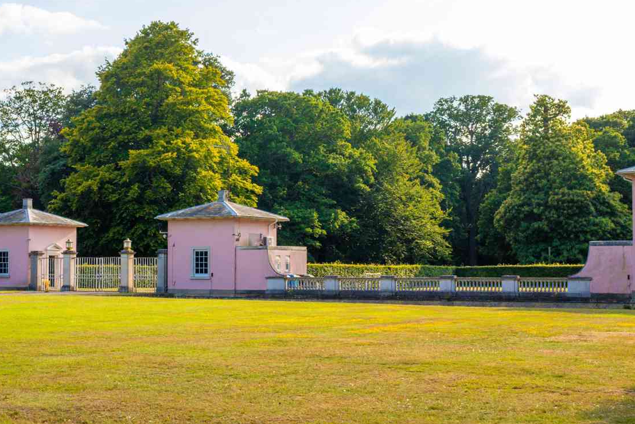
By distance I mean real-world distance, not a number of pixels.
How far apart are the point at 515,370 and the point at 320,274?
1310 inches

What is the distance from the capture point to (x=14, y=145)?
68663 millimetres

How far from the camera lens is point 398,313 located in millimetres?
26337

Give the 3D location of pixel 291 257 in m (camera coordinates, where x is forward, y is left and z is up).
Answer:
(41.70, 1.21, -2.09)

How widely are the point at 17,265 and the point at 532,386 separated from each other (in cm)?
4012

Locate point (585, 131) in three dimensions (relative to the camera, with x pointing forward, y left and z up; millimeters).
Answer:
(57620, -16772, 5015)

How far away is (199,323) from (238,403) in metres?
11.4

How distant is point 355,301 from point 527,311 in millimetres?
8670

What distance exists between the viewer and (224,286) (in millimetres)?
39657

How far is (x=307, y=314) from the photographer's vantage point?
2554 centimetres

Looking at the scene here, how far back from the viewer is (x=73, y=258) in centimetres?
4435

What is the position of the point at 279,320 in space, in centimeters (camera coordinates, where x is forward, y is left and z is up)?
(2243, 97, -272)

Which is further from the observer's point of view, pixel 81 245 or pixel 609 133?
pixel 609 133

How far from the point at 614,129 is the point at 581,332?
47.8 meters

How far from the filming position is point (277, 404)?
385 inches

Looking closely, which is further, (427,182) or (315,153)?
(427,182)

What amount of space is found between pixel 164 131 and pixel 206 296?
1181 centimetres

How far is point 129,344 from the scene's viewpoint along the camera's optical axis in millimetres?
15712

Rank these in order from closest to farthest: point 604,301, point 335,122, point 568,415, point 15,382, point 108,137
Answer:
point 568,415, point 15,382, point 604,301, point 108,137, point 335,122

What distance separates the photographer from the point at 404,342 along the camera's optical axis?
53.4ft

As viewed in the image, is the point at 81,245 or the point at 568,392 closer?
the point at 568,392

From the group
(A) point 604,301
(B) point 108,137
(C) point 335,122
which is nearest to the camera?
(A) point 604,301

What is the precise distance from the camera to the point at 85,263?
44.8 meters
